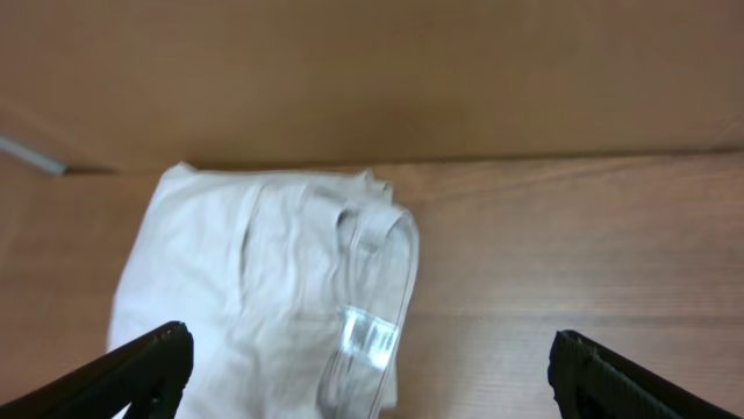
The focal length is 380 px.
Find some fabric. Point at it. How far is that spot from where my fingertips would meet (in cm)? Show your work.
Where the fingertips would meet: pixel (369, 344), depth: about 9.5 cm
Fabric: pixel (267, 249), depth: about 34.7 cm
Ahead = object depth - fingertip depth = 34.7 - 9.5 = 25.2 cm
Right of the fingertips: about -9.6 cm
Down from the fingertips: about 0.2 cm
Straight-line distance = sqrt(ahead^2 + right^2 + down^2) = sqrt(25.2^2 + (-9.6)^2 + 0.2^2) = 27.0 cm
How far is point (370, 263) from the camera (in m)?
0.360
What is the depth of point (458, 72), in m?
0.298
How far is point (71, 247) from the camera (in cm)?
45.4
